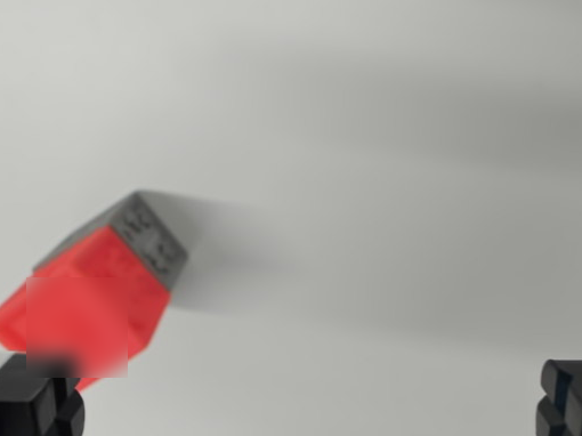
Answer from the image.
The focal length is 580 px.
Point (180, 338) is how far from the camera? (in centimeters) 39.3
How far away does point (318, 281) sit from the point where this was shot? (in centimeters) 37.8
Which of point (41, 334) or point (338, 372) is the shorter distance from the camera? point (41, 334)
